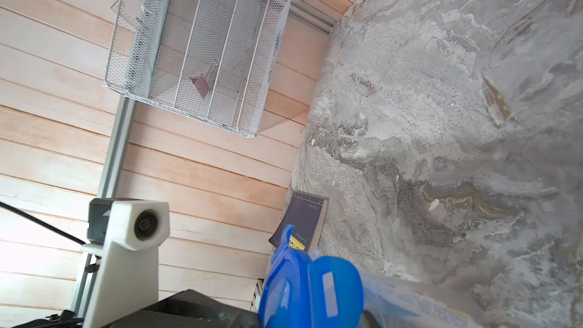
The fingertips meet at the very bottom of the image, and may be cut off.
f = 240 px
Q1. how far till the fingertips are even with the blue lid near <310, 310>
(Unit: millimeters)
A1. It's 11 millimeters.

